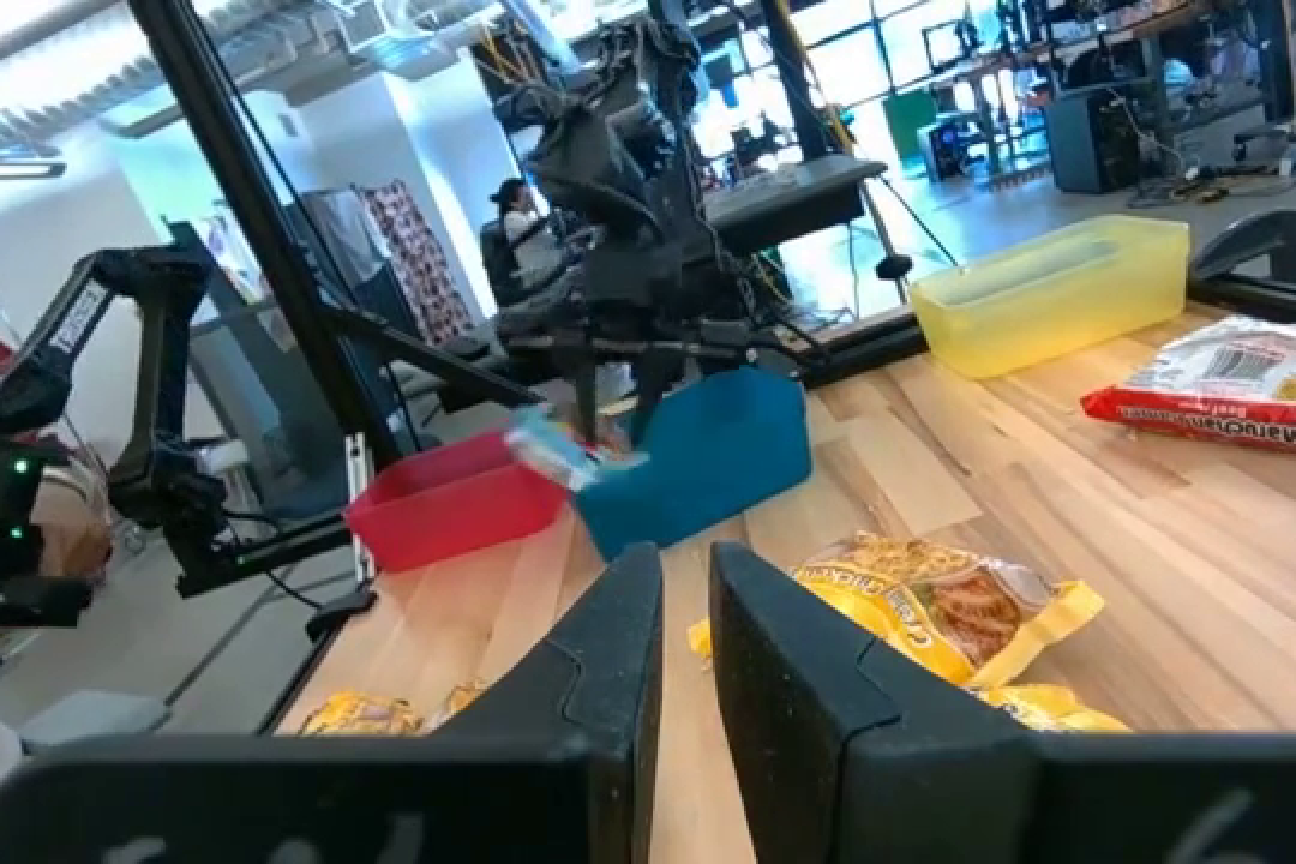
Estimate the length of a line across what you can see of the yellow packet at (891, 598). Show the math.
Physical span ≈ 12.3 cm
Edges: (794, 572), (1054, 642)
Span in pixels = √((1054 − 794)² + (642 − 572)²) = 269 px
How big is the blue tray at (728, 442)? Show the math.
Physical span ≈ 17.7 cm
Edges: (579, 515), (803, 405)
Span in pixels = √((803 − 579)² + (515 − 405)²) = 250 px
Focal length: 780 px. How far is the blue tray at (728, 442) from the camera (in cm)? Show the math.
Depth = focal length × physical span / span in pixels = 780 × 17.7 / 250 = 55.2 cm
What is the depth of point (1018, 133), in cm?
421.1
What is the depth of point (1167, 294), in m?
0.59
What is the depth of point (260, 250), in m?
0.72
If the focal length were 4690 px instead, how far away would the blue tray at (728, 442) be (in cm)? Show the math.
Depth = focal length × physical span / span in pixels = 4690 × 17.7 / 250 = 332.1 cm
